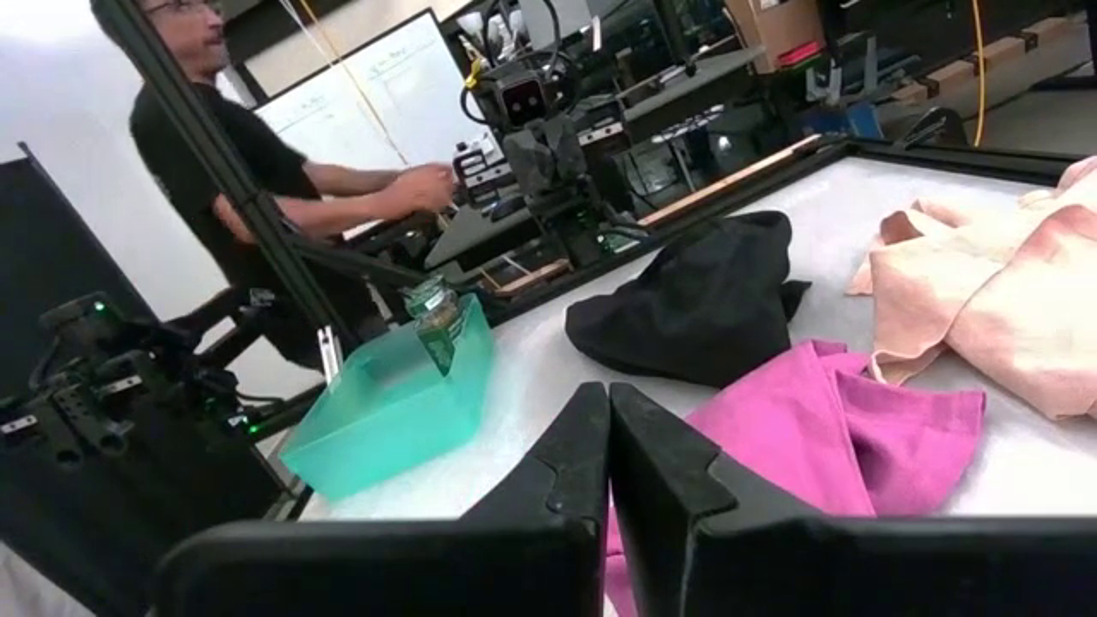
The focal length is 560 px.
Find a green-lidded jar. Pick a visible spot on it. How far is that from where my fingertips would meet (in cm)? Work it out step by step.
Where the fingertips would meet: pixel (613, 406), depth ≈ 10.9 cm
Green-lidded jar: pixel (432, 302), depth ≈ 62.4 cm
Ahead = object depth - fingertip depth = 62.4 - 10.9 = 51.5 cm
Right of the fingertips ≈ -15.3 cm
Down from the fingertips ≈ -2.9 cm
Total distance = √(ahead² + right² + down²) = √(51.5² + (-15.3)² + (-2.9)²) = 53.8 cm
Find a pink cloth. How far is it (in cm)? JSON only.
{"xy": [859, 443], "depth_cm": 27.4}
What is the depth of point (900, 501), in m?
0.25
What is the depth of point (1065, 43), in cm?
318.4
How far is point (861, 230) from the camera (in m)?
0.53
